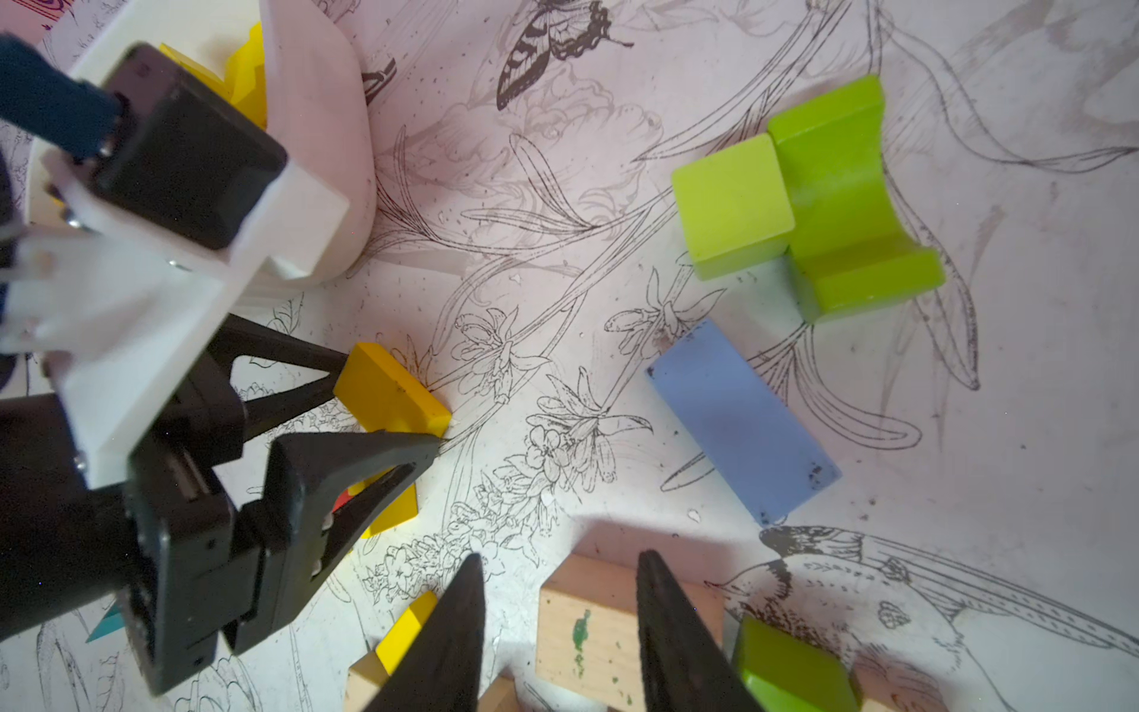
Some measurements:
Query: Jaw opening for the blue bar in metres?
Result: 0.029m.
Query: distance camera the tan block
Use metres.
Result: 0.134m.
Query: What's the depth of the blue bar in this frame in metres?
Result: 0.131m.
